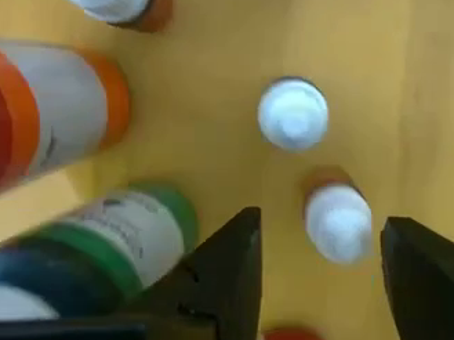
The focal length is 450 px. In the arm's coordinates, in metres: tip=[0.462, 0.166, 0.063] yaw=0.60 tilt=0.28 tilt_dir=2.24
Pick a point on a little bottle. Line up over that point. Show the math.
Little bottle: at (336, 208)
Going straight down, the gripper lands at: (328, 230)
Error right in the picture: about 0.003 m
Error up in the picture: about 0.006 m
Picture right, in the arm's axes = (cos(yaw), sin(yaw)) = (cos(0.60), sin(0.60)) = (0.825, 0.565)
Picture up, in the arm's axes = (-sin(yaw), cos(yaw)) = (-0.565, 0.825)
Move = error right * picture right + error up * picture up = 0.003 * (0.825, 0.565) + 0.006 * (-0.565, 0.825) = (-0.001, 0.007) m
Target = tip + move = (0.462, 0.166) + (-0.001, 0.007) = (0.461, 0.173) m
Length of the move = sqrt((-0.001)^2 + 0.007^2) = 0.007 m
Lined up already (within 0.02 m)? 0.007 < 0.02, so yes
